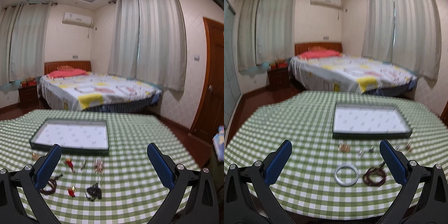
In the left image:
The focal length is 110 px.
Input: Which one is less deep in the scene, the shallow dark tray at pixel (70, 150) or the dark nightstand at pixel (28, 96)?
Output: the shallow dark tray
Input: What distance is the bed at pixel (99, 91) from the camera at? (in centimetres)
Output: 95.4 cm
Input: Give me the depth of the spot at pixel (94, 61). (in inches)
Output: 110.6 in
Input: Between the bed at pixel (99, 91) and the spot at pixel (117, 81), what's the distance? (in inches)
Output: 32.3 in
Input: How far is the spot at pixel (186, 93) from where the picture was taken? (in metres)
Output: 1.358 m
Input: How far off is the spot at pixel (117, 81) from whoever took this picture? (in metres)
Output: 1.684 m
